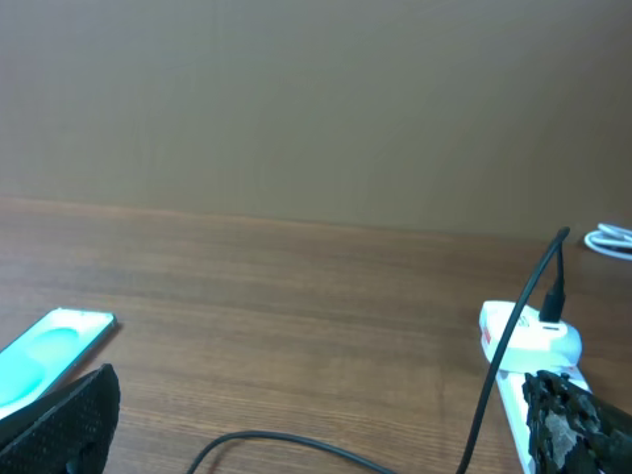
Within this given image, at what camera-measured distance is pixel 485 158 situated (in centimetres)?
56.8

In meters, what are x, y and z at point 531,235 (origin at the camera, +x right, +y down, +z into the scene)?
(0.311, -0.003, 0.606)

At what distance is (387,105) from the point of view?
0.556 m

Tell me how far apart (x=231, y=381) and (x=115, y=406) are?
26.7 centimetres

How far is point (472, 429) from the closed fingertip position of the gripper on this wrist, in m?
0.255

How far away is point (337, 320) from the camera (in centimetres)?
42.7

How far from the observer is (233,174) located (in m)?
0.629

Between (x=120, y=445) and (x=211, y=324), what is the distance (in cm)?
13.9

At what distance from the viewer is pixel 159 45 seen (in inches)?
22.19

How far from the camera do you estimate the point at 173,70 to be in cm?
57.6

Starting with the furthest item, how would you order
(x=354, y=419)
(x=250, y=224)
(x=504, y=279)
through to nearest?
(x=250, y=224) → (x=504, y=279) → (x=354, y=419)

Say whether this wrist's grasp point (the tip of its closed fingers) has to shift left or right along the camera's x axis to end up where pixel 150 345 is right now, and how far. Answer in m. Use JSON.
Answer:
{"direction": "left", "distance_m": 0.149}

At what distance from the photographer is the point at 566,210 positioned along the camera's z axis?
1.913 ft

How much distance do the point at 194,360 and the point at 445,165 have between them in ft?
1.332

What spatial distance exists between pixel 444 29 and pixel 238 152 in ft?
1.024

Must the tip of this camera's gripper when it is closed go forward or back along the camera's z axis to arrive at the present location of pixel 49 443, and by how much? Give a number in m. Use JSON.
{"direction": "back", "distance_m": 0.022}

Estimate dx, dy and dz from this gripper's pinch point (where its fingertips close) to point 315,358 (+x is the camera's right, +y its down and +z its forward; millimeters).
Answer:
(-2, 72, 281)

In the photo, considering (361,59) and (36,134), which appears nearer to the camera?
(361,59)

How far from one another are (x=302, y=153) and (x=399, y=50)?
184mm

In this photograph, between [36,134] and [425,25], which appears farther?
[36,134]

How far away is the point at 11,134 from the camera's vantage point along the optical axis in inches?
25.64

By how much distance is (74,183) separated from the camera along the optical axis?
0.672 metres

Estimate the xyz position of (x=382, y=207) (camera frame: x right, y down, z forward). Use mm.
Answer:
(97, -43, 618)

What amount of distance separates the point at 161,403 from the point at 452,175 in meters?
0.452

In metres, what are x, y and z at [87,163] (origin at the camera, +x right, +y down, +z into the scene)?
(-0.347, -0.111, 0.654)

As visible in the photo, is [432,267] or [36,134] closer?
[432,267]

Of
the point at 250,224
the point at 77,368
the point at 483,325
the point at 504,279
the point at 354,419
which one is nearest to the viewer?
the point at 354,419
